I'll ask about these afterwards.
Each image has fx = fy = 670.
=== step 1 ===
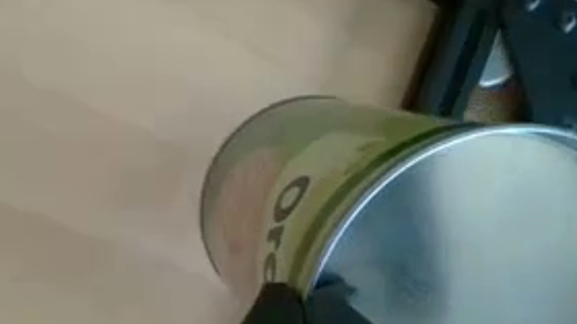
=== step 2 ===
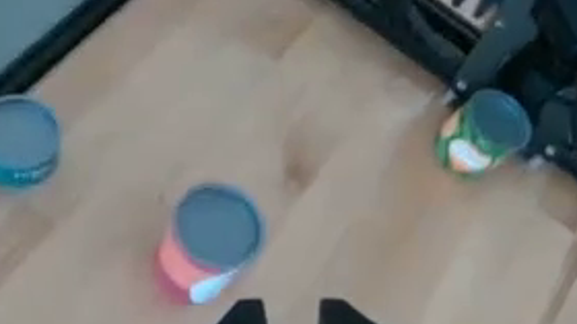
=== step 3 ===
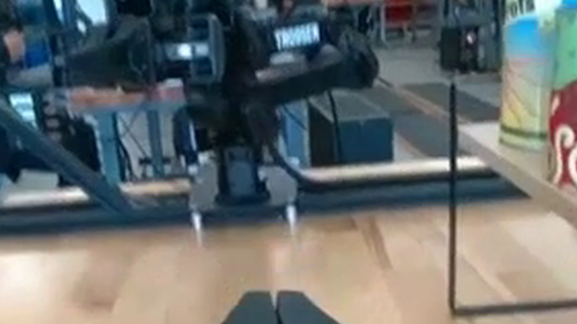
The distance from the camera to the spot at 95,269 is 65 cm.
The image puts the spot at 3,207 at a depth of 81 cm.
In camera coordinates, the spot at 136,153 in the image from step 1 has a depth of 27 cm.
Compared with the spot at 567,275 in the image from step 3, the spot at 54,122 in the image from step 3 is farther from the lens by 156 cm.
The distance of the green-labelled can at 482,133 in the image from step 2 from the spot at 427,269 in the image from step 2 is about 13 cm.
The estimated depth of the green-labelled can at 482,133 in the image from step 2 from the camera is 62 cm.
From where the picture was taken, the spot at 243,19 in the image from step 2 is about 66 cm away.
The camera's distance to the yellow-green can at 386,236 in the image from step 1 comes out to 12 cm.
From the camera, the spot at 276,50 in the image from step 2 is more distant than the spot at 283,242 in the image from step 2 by 10 cm.
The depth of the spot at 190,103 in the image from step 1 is 28 cm.
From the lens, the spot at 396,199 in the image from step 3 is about 78 cm away.
